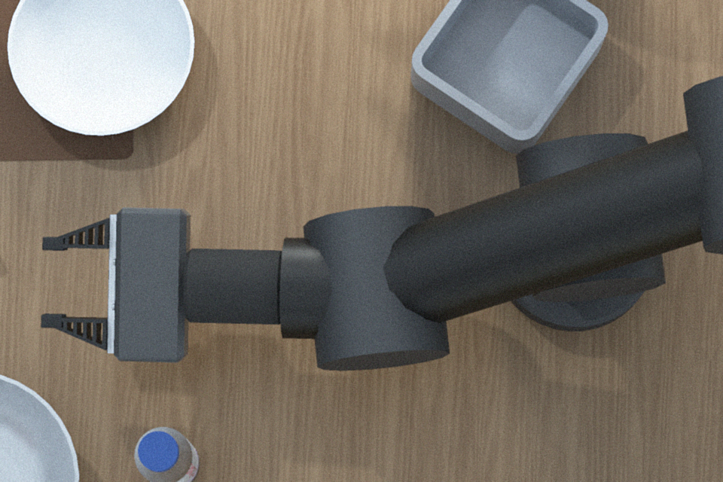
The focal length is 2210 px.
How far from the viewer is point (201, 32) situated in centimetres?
184.7

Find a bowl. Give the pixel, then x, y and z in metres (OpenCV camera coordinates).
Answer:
(100, 60), at (-0.217, -0.150, 1.838)

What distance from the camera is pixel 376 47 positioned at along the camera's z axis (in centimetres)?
184.4

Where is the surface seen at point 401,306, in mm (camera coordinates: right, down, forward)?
(29, 49, 1629)

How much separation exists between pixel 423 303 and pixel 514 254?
0.282ft

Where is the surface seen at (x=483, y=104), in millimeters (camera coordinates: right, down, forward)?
(101, -113, 1832)

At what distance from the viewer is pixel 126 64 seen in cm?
183.7

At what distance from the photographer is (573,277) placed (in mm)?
1585

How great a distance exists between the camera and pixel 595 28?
71.40 inches

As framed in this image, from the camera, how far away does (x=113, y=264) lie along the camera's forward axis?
1.67 meters

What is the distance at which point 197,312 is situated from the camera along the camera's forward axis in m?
1.66

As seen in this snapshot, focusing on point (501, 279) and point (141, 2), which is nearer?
point (501, 279)

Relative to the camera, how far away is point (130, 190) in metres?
1.82

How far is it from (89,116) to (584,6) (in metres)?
0.41

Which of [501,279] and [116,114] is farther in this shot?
[116,114]

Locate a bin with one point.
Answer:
[507,63]

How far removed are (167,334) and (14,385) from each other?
0.496 feet

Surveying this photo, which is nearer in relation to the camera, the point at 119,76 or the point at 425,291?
the point at 425,291

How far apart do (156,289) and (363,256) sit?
162 millimetres
